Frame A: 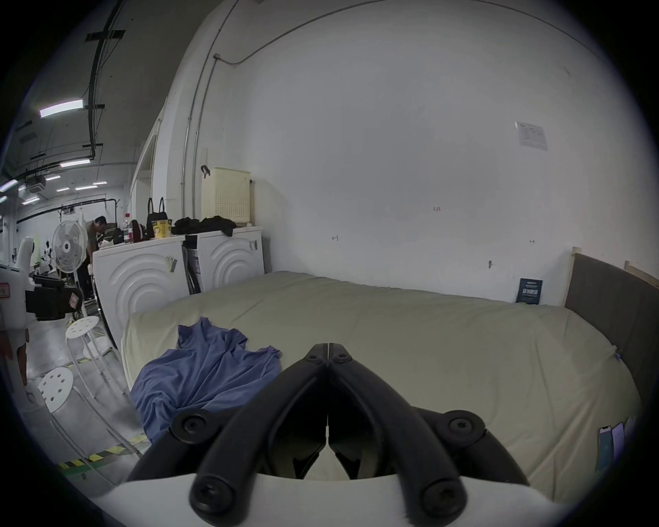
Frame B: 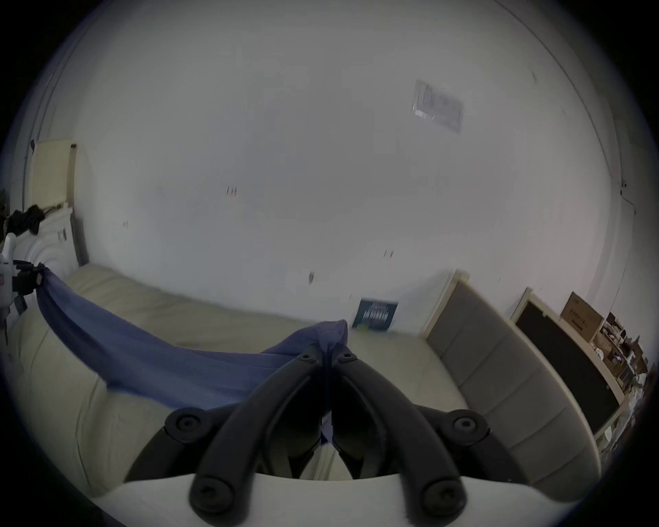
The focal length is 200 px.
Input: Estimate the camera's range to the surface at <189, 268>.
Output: About 27.8 inches.
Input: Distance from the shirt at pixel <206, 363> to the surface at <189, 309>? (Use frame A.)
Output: About 17.9 inches.
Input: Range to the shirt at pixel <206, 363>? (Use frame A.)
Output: About 16.7 inches.
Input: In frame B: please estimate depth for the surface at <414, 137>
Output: About 22.0 inches.
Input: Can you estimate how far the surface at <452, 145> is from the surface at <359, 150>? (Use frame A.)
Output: About 22.9 inches.
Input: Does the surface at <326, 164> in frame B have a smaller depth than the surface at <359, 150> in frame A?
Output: Yes.
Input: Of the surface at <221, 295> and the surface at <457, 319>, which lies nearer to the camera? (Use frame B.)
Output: The surface at <457, 319>.
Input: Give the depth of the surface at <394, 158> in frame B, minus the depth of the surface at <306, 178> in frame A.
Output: -29.8 inches.
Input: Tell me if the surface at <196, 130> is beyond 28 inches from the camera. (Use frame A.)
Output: Yes.
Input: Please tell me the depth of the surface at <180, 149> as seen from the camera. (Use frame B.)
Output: About 20.3 inches.
